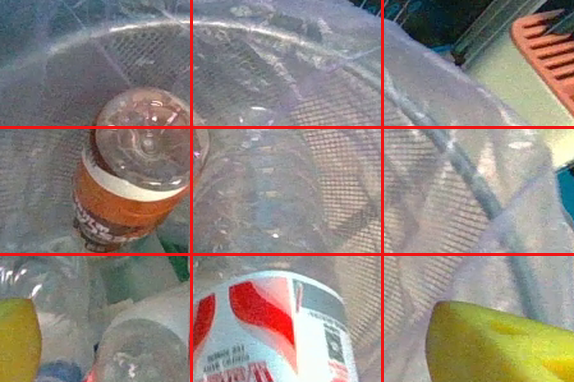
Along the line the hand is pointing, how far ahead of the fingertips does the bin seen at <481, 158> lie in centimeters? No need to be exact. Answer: Approximately 13 centimeters
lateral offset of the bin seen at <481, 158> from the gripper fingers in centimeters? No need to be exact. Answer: Right 11 centimeters
